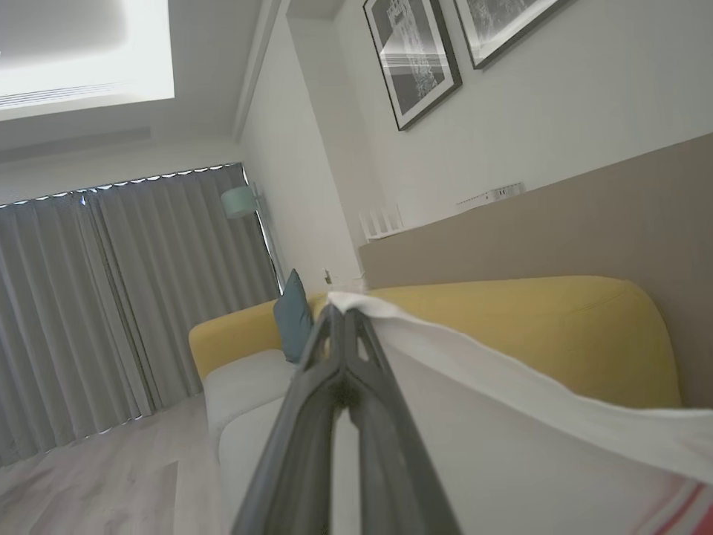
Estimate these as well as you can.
**Estimate the distance between the camera and the surface at (254,106). Report lengths in cm.**
287cm

**Compute the depth of the surface at (458,248) in camera coordinates. Report lengths in cm.**
126cm

**Quick one: depth of the surface at (543,134)? Report lengths in cm.**
117cm

**how much further is the surface at (212,54) than the surface at (568,210) from the cam
Report lengths in cm.**
152cm

**Estimate how far from the lens the surface at (345,97) is. Report lengths in cm.**
203cm

**Find the depth of the surface at (397,206). Report lengths in cm.**
201cm

**How far off is the surface at (254,106) from the surface at (568,210)? Report lengths in cm.**
263cm

